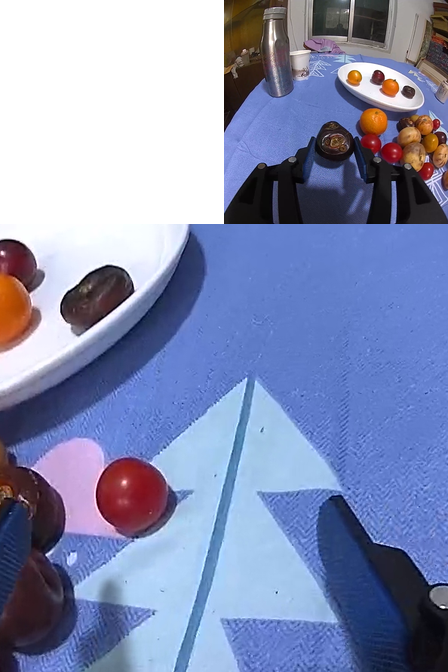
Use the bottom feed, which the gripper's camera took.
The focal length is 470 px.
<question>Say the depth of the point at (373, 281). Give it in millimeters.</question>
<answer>Around 242 mm.</answer>
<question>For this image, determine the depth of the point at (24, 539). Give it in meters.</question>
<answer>Around 0.109 m.</answer>
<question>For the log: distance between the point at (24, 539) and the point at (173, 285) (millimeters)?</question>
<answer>Around 206 mm.</answer>
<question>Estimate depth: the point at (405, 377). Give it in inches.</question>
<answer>Around 7.8 in.</answer>
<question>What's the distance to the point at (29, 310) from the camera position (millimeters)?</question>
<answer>Around 253 mm.</answer>
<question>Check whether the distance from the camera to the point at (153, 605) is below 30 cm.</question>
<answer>Yes.</answer>
